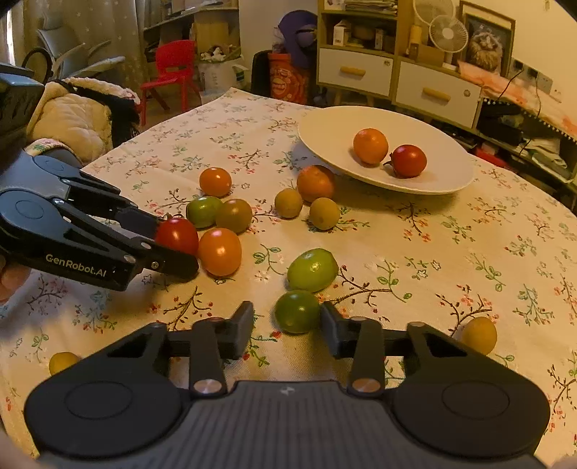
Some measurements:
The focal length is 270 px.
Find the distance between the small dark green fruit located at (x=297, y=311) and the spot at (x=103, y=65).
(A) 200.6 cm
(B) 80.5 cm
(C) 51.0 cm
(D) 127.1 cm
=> A
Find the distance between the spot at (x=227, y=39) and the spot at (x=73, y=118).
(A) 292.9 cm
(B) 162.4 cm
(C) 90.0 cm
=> B
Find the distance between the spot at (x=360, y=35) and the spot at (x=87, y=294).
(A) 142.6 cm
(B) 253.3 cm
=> A
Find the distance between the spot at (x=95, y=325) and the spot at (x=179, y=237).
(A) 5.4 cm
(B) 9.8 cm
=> B
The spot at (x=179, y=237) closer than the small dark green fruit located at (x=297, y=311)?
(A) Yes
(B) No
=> B
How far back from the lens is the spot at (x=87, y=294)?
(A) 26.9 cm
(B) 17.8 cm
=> B
